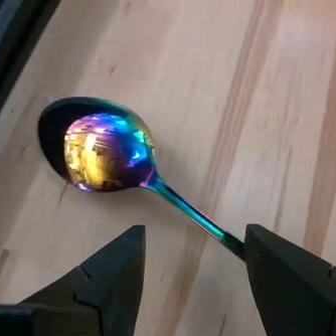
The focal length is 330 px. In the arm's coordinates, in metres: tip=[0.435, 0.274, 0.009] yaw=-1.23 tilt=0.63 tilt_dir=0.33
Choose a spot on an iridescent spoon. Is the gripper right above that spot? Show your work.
Iridescent spoon: pixel (110, 156)
Going straight down, the gripper lands at: (198, 242)
Error right in the picture ≈ -0.030 m
Error up in the picture ≈ 0.026 m
Picture right, in the arm's axes = (cos(yaw), sin(yaw)) = (cos(-1.23), sin(-1.23)) = (0.334, -0.942)
Picture up, in the arm's axes = (-sin(yaw), cos(yaw)) = (0.942, 0.334)
Move = error right · picture right + error up · picture up = -0.030 · (0.334, -0.942) + 0.026 · (0.942, 0.334) = (0.014, 0.037) m
Target = tip + move = (0.435, 0.274) + (0.014, 0.037) = (0.449, 0.311) m
Length of the move = √(0.014² + 0.037²) = 0.040 m
Lined up (within 0.02 m)? 0.040 ≥ 0.02, so no
